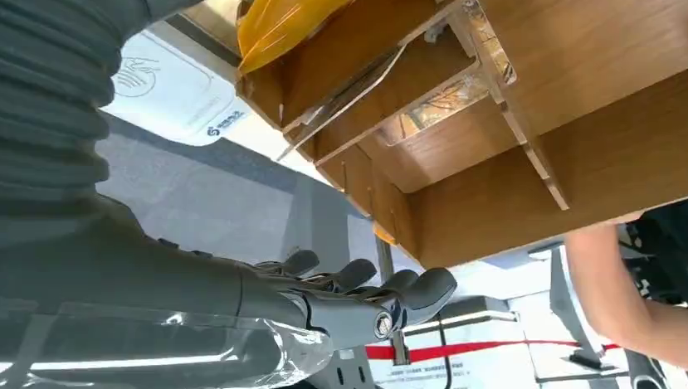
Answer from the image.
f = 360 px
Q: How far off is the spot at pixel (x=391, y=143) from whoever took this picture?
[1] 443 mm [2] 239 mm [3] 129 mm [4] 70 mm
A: [2]
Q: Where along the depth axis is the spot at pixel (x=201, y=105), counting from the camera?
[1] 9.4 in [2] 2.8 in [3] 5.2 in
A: [1]
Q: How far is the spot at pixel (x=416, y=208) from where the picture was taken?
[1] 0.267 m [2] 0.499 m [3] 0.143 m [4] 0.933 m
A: [1]
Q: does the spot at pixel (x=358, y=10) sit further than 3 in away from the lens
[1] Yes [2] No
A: [1]
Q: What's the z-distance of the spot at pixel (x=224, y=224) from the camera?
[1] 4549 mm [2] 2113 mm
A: [2]
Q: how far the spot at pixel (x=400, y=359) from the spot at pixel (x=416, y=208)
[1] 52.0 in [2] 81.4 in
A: [1]
